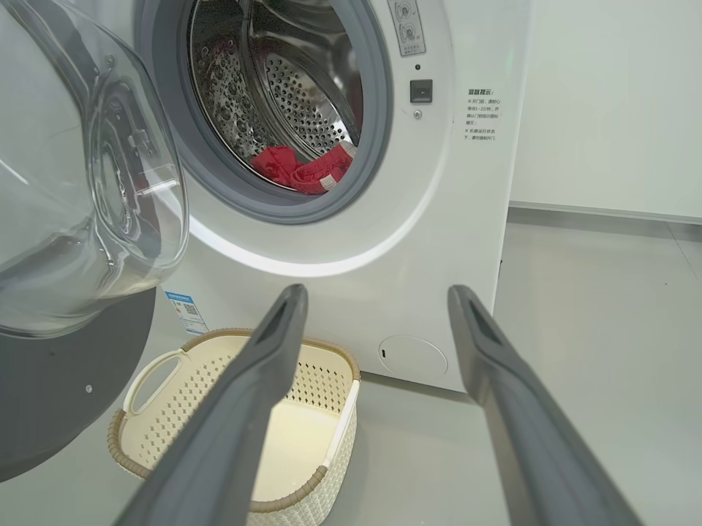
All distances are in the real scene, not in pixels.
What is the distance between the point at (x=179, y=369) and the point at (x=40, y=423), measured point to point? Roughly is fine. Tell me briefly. Estimated: 28 centimeters.
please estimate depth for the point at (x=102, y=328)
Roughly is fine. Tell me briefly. 32 centimeters from the camera.
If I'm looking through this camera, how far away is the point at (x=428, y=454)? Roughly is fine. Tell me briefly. Close to 47 centimeters.
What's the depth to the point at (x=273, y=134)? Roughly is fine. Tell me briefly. 75 centimeters or so.
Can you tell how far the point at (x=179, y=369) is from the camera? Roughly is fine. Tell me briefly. Somewhere near 50 centimeters.
